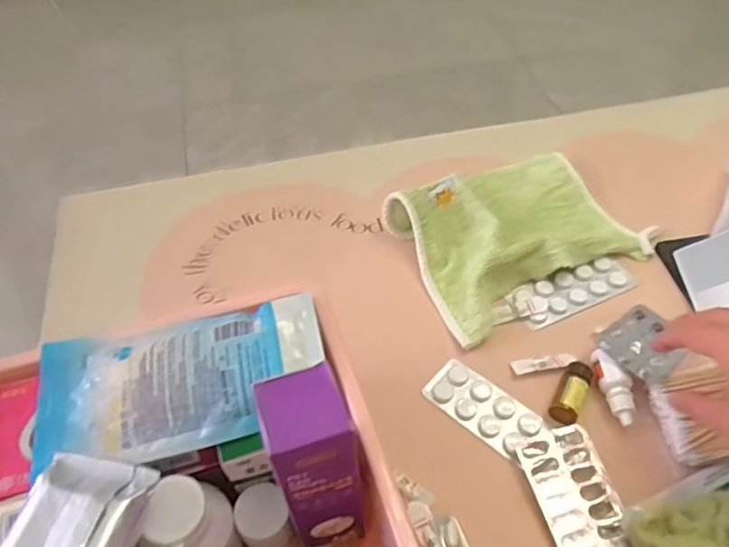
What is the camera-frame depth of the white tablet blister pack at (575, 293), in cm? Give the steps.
Opposite edges: (495, 323), (628, 271)
Actual span parallel to the image plane ≈ 13.1 cm
Span in pixels = √((628 − 495)² + (323 − 271)²) = 143 px
Focal length ≈ 600 px
Depth = focal length × actual span ÷ span in pixels = 600 × 13.1 ÷ 143 = 55.0 cm
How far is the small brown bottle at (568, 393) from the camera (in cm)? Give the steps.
Opposite edges: (584, 362), (558, 423)
Actual span parallel to the image plane ≈ 5.2 cm
Span in pixels = √((584 − 558)² + (423 − 362)²) = 66 px
Depth = focal length × actual span ÷ span in pixels = 600 × 5.2 ÷ 66 = 47.3 cm
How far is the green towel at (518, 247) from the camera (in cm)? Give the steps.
Opposite edges: (451, 331), (658, 227)
Actual span parallel to the image plane ≈ 22.4 cm
Span in pixels = √((658 − 451)² + (331 − 227)²) = 232 px
Depth = focal length × actual span ÷ span in pixels = 600 × 22.4 ÷ 232 = 57.9 cm
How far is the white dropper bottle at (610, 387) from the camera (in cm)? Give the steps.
Opposite edges: (595, 349), (633, 422)
Actual span parallel to the image plane ≈ 6.4 cm
Span in pixels = √((633 − 595)² + (422 − 349)²) = 82 px
Depth = focal length × actual span ÷ span in pixels = 600 × 6.4 ÷ 82 = 46.8 cm
